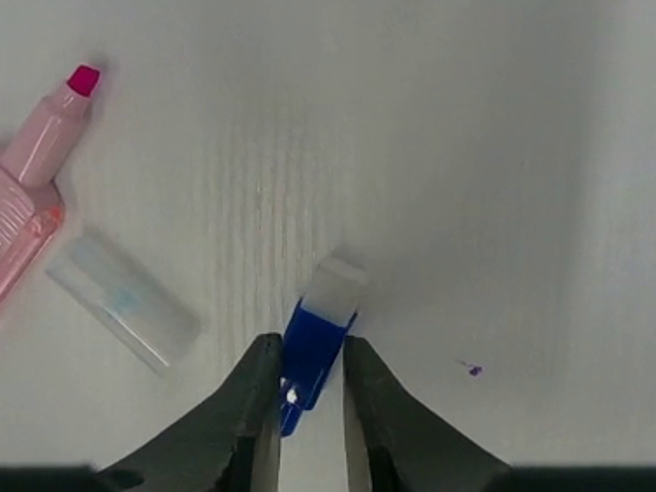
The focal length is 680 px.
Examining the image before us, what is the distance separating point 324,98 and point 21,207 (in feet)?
0.244

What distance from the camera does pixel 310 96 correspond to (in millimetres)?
146

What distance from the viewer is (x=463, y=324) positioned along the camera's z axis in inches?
5.94

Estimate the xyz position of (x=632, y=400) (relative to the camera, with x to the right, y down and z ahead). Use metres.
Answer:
(0.066, 0.034, 0.146)

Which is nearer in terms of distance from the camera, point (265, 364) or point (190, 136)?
point (265, 364)

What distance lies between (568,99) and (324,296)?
0.065 m

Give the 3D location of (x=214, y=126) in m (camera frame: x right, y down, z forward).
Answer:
(-0.025, -0.027, 0.153)

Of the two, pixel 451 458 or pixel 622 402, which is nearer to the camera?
pixel 451 458

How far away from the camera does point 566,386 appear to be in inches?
5.87

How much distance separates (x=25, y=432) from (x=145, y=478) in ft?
0.437

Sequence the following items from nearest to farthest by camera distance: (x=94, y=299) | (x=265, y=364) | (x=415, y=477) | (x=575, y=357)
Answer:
1. (x=415, y=477)
2. (x=265, y=364)
3. (x=575, y=357)
4. (x=94, y=299)

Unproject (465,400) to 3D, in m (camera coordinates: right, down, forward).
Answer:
(0.031, 0.035, 0.155)

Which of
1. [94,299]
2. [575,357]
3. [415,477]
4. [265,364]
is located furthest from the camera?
[94,299]

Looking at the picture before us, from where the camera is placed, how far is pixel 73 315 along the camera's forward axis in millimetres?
173

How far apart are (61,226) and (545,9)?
0.120 meters

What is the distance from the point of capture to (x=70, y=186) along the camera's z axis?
16.5 cm

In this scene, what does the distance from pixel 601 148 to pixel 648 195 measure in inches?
0.52

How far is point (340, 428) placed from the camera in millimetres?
164

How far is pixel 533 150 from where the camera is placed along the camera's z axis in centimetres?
13.9

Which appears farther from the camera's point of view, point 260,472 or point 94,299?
point 94,299

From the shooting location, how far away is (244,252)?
159mm

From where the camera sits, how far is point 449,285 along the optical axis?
15.0 centimetres

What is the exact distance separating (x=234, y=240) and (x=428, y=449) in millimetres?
86
